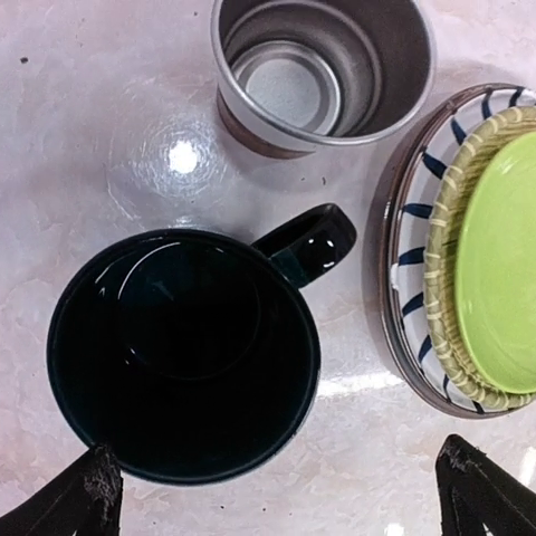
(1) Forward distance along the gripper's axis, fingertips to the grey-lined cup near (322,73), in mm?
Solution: 156 millimeters
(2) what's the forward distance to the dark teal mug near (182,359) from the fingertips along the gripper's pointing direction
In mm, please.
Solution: 95 millimeters
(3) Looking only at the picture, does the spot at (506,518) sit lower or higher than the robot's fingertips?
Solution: lower
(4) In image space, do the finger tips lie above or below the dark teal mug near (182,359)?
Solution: below
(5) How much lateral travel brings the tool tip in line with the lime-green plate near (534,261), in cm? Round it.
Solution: right 15 centimeters
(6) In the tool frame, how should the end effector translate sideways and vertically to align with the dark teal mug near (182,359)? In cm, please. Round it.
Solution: left 5 centimeters, down 4 centimeters
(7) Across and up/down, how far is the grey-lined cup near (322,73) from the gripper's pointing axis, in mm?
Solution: right 26 millimeters, up 96 millimeters
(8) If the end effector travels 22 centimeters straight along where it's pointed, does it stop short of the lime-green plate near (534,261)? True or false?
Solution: false
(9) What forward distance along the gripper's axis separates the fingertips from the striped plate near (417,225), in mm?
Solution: 105 millimeters
